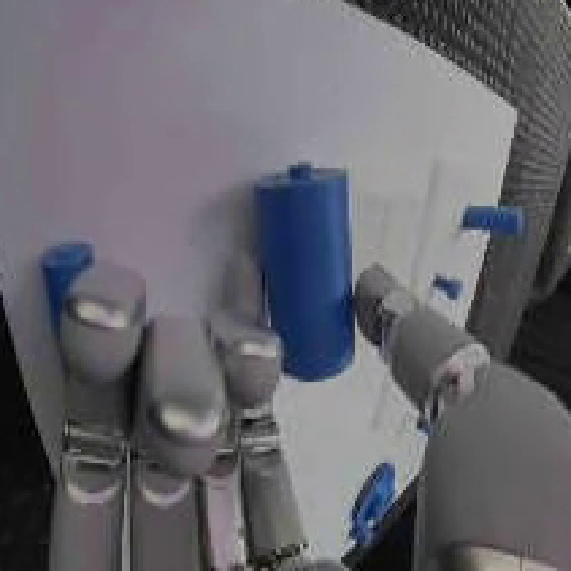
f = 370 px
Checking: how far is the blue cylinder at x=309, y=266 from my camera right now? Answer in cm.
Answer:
Roughly 13 cm from the viewpoint.
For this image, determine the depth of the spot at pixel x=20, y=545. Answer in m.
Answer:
Somewhere near 0.11 m.
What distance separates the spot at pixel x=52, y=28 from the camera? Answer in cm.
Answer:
8 cm or so.
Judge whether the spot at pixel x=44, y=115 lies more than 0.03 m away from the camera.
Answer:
Yep.
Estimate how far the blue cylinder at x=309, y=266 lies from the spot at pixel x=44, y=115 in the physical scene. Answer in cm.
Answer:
9 cm or so.
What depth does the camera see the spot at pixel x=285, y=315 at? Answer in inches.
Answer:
5 in, roughly.
